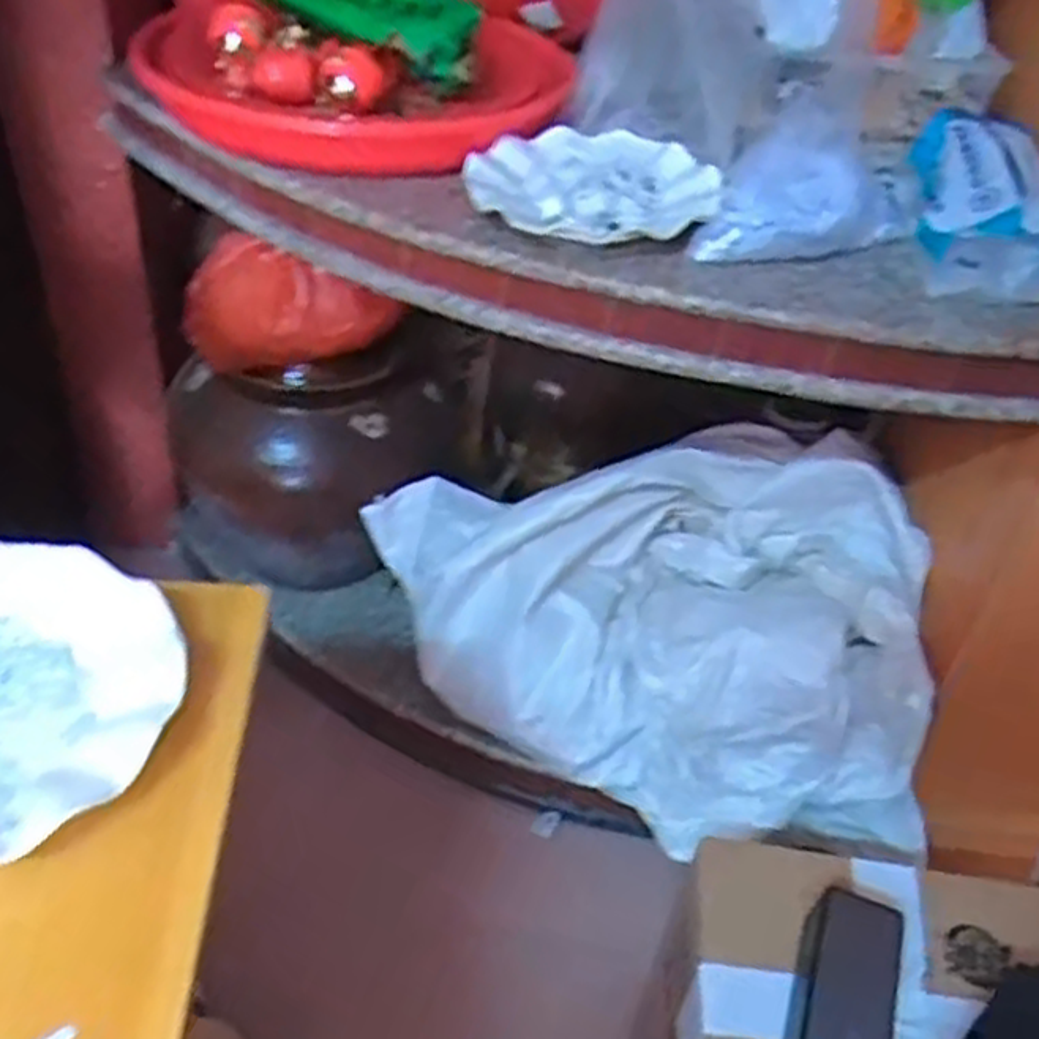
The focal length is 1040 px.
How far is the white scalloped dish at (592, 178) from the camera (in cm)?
78.0
